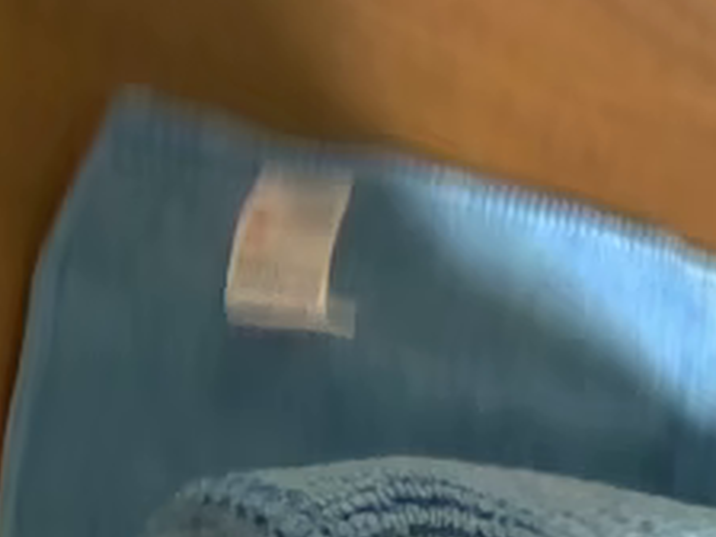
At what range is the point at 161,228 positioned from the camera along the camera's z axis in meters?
0.185

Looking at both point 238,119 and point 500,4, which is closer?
point 238,119

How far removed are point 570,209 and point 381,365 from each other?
0.065m

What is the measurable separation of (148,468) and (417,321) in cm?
6.3

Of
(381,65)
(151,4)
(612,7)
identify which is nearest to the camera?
(151,4)

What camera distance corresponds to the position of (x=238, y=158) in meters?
0.198

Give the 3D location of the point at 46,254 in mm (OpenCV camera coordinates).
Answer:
(-53, -2, 176)

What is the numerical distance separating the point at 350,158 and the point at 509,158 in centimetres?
4.3

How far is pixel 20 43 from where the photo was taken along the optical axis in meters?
0.178

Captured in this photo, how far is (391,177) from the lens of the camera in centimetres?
21.5

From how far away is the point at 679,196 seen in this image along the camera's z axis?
263mm

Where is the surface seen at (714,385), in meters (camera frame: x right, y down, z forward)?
(0.087, 0.029, 0.256)

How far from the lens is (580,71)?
249mm

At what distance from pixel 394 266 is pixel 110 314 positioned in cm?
6.0

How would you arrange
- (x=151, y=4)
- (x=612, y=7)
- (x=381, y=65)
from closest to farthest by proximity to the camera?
(x=151, y=4) → (x=381, y=65) → (x=612, y=7)

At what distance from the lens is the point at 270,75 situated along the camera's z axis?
0.667 feet

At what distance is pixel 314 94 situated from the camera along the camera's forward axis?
0.208 metres

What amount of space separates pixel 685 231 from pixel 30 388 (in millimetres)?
167

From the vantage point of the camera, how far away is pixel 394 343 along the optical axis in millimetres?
209

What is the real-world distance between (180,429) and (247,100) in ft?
0.210

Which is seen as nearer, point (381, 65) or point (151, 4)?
point (151, 4)

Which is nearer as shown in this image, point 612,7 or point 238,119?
point 238,119

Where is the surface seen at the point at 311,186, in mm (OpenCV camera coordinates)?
(-9, -16, 204)
